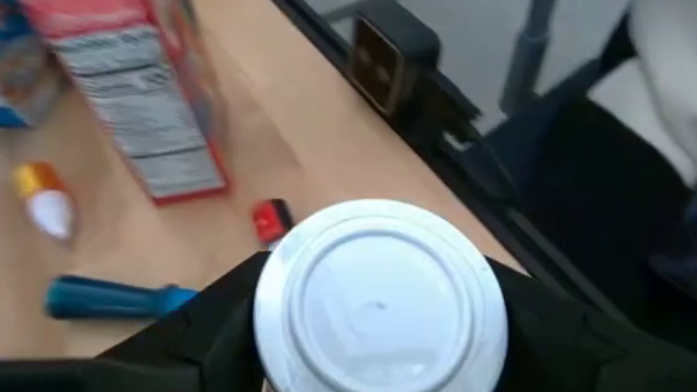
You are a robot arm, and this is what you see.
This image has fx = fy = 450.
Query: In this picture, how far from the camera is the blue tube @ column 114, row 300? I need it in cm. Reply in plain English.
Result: Looking through the camera, the blue tube @ column 114, row 300 is about 18.9 centimetres away.
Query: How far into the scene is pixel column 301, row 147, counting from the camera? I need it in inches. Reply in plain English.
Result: Looking through the camera, pixel column 301, row 147 is about 10.2 inches away.
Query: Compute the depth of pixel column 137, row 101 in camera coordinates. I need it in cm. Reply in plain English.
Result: Seen from the camera, pixel column 137, row 101 lies at a depth of 17.3 centimetres.
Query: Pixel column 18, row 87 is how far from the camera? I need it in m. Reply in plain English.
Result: From the lens, pixel column 18, row 87 is about 0.251 metres away.
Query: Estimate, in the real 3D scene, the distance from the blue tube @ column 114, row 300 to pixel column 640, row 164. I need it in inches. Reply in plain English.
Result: From the blue tube @ column 114, row 300 to pixel column 640, row 164 it is 18.7 inches.
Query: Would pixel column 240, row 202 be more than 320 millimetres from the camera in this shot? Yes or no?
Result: No
